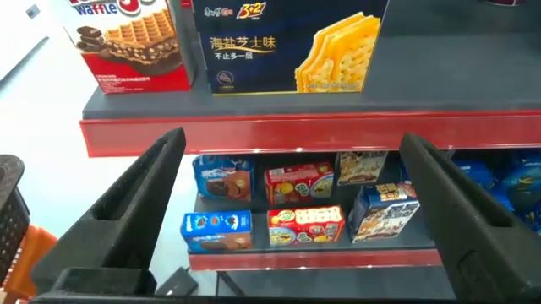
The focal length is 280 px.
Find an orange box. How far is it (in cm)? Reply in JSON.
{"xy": [303, 225], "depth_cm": 58.9}
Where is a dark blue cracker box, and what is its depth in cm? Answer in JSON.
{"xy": [215, 231], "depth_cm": 57.5}
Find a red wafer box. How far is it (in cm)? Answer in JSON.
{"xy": [121, 30], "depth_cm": 25.5}
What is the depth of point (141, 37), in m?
0.260
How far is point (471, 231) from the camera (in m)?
0.080
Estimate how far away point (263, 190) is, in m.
0.698
